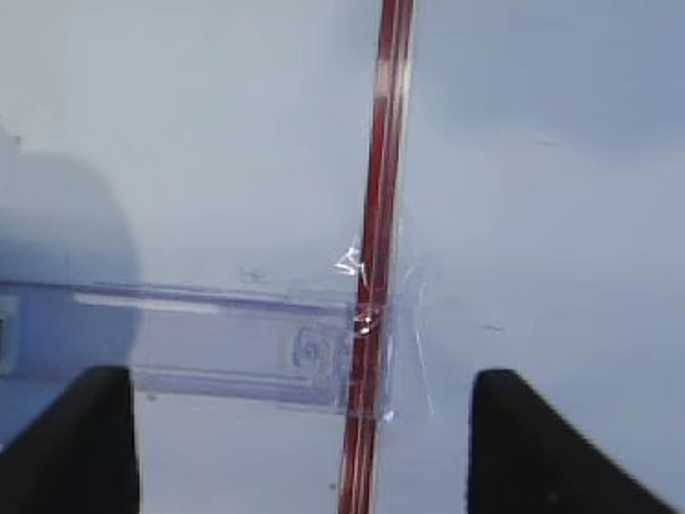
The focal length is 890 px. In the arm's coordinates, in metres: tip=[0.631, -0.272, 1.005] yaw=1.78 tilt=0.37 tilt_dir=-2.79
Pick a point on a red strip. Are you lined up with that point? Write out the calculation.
Red strip: pixel (370, 342)
Where the gripper would land: (327, 281)
Gap right in the picture ≈ 0.014 m
Gap up in the picture ≈ -0.021 m
Picture right, in the arm's axes = (cos(yaw), sin(yaw)) = (cos(1.78), sin(1.78)) = (-0.208, 0.978)
Picture up, in the arm's axes = (-sin(yaw), cos(yaw)) = (-0.978, -0.208)
Move = gap right · picture right + gap up · picture up = 0.014 · (-0.208, 0.978) + (-0.021) · (-0.978, -0.208) = (0.018, 0.018) m
Target = tip + move = (0.631, -0.272) + (0.018, 0.018) = (0.649, -0.254) m
Distance to move = √(0.018² + 0.018²) = 0.025 m
Lined up (within 0.02 m)? 0.025 ≥ 0.02, so no
